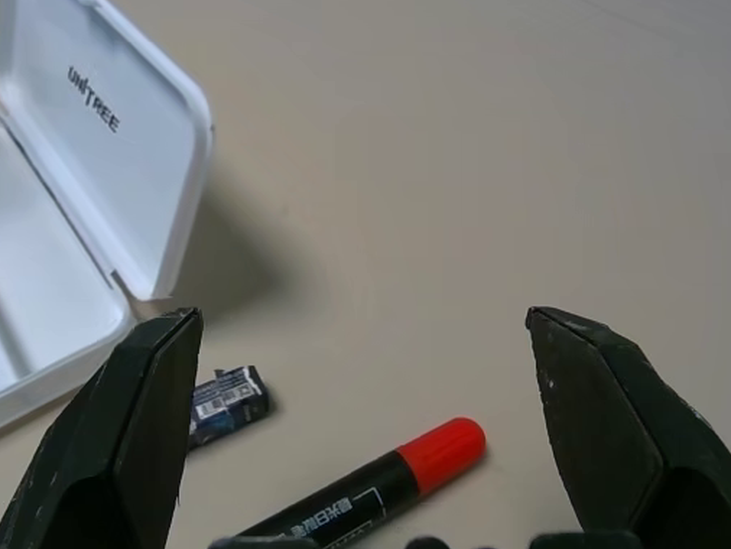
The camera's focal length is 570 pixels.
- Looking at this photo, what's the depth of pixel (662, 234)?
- Approximately 289 millimetres.
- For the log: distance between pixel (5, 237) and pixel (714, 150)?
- Approximately 379 millimetres.
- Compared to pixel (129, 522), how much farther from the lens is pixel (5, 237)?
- Approximately 181 millimetres.
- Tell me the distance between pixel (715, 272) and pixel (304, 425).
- Approximately 203 millimetres.
